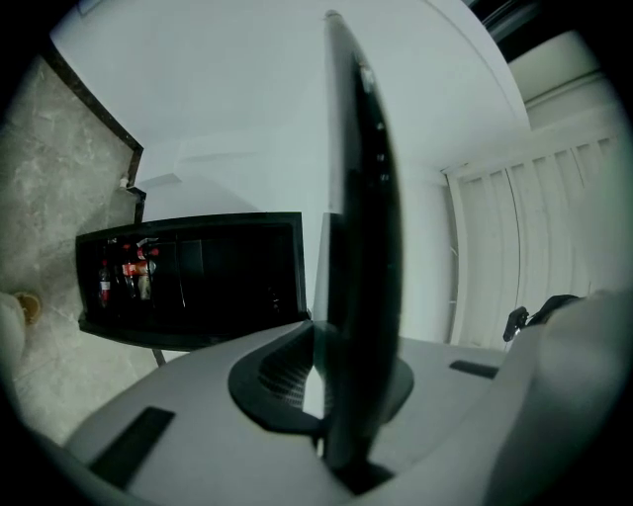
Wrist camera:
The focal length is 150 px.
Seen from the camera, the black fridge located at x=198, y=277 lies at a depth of 60.8 centimetres.
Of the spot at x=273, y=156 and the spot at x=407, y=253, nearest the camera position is the spot at x=273, y=156.
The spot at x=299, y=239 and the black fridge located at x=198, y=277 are 56.2 centimetres apart.
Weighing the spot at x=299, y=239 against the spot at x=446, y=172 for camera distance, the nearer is the spot at x=299, y=239.
